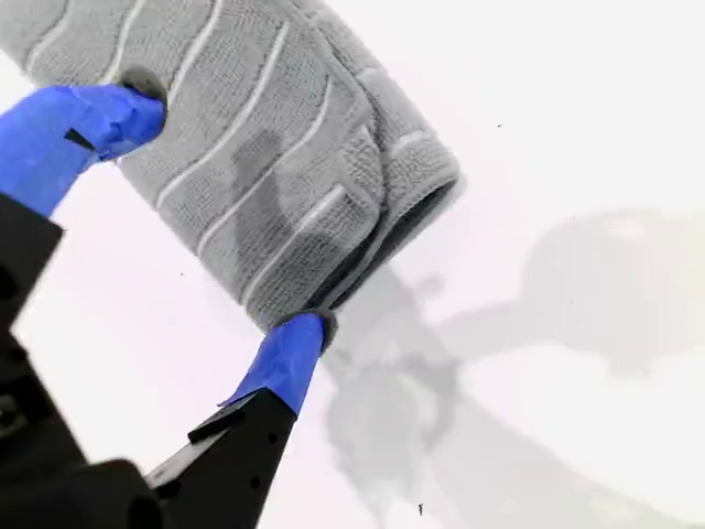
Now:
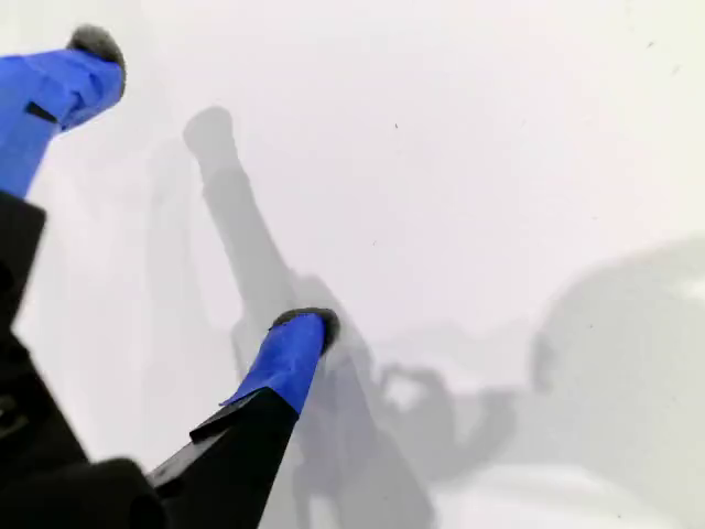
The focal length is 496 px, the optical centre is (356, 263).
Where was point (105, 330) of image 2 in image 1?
[319, 429]
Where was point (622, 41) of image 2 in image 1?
out of view
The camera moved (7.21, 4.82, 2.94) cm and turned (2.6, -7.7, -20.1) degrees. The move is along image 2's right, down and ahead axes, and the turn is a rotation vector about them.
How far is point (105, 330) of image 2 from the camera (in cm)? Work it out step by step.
In image 1: (319, 429)
Lens distortion: small
Without the rotation = (319, 429) rotated by (-2.6, 7.7, 20.1) degrees = (325, 441)
Shift in x = 325 - 105 = 220 px
Pixels from centre = 325 - 356 = -31 px
Depth = (focal length * move right - pixels from centre * move ahead) / shift = (496 * 7.21 - (-31) * 2.94) / 220 = (3576.16 - (-91.14)) / 220 = 3667.3 / 220 = 16.7 cm
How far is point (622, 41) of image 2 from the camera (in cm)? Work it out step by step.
In image 1: out of view, so can't triangulate
Depth: about 8.9 cm
